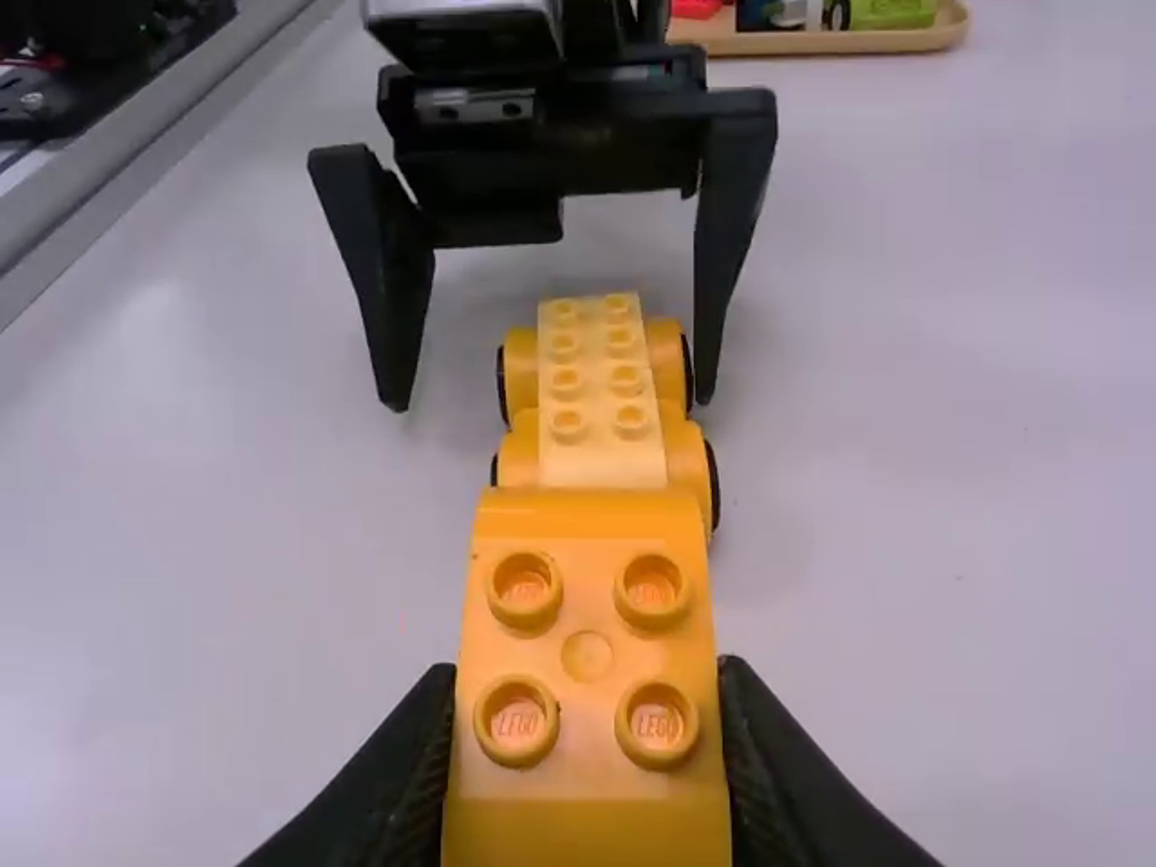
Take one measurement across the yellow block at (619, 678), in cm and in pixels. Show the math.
True size ≈ 3.1 cm
Endpoints: (457, 678), (716, 678)
Size in the image = 716 - 457 = 259 px
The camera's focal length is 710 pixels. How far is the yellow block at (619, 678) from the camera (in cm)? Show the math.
Depth = focal length * true size / size in the image = 710 * 3.1 / 259 = 8.5 cm
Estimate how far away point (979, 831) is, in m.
0.149
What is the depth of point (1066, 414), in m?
0.229
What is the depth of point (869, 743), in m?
0.163
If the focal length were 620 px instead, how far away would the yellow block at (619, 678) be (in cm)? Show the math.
Depth = focal length * true size / size in the image = 620 * 3.1 / 259 = 7.4 cm
